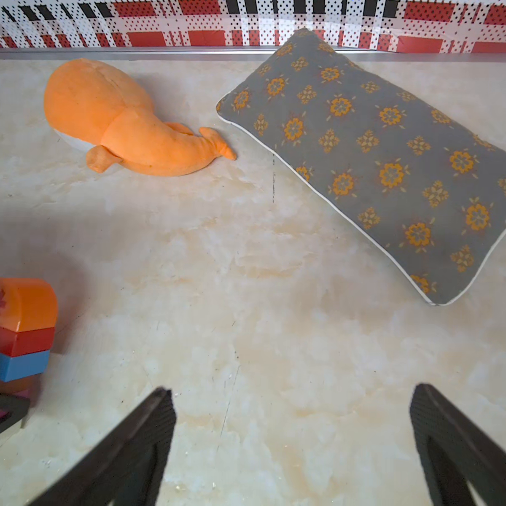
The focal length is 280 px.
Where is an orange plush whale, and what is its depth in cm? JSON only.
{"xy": [99, 108], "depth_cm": 32.3}
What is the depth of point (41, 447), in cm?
26.5
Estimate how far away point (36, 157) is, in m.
0.406
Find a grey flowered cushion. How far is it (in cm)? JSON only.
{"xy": [434, 192], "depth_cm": 27.7}
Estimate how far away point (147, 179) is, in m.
0.377
